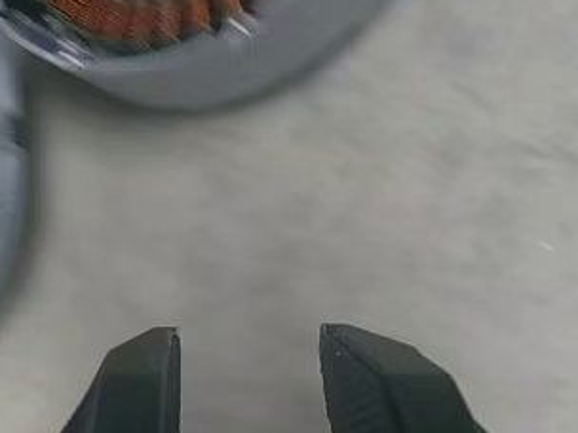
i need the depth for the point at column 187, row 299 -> 13.7 centimetres
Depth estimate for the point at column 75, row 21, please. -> 13.8 centimetres
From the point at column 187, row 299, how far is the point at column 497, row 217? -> 5.5 centimetres
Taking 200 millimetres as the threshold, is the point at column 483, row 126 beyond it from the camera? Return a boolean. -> false
